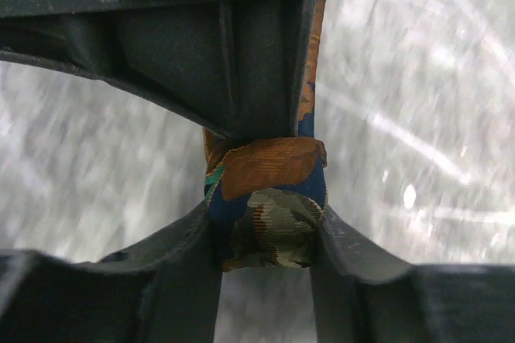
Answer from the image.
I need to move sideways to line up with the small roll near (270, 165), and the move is 0.2 cm to the right.
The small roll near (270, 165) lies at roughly 11.0 cm from the camera.
